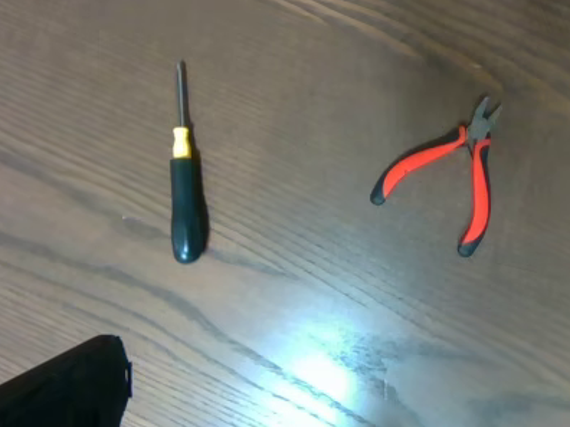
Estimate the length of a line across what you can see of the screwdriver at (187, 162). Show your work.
Real size ≈ 14.4 cm
Edge pixels: (186, 73), (189, 262)
Apparent size = √((189 − 186)² + (262 − 73)²) = 189 px
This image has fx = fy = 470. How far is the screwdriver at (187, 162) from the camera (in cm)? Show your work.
Depth = focal length × real size ÷ apparent size = 470 × 14.4 ÷ 189 = 35.8 cm
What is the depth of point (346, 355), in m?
0.339
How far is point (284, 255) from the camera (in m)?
0.345
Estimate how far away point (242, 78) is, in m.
0.352
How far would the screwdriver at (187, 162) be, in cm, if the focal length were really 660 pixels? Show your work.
Depth = focal length × real size ÷ apparent size = 660 × 14.4 ÷ 189 = 50.3 cm
